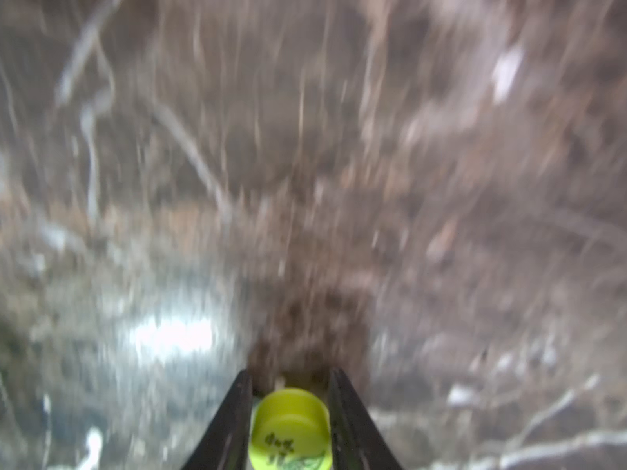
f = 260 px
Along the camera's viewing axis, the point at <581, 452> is 11.1 cm out.
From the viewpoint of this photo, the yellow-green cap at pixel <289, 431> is 8.2 cm away.
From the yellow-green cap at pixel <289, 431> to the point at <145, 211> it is 8.1 cm.
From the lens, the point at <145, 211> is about 8.2 cm away.
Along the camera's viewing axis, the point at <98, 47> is 7.3 cm out.
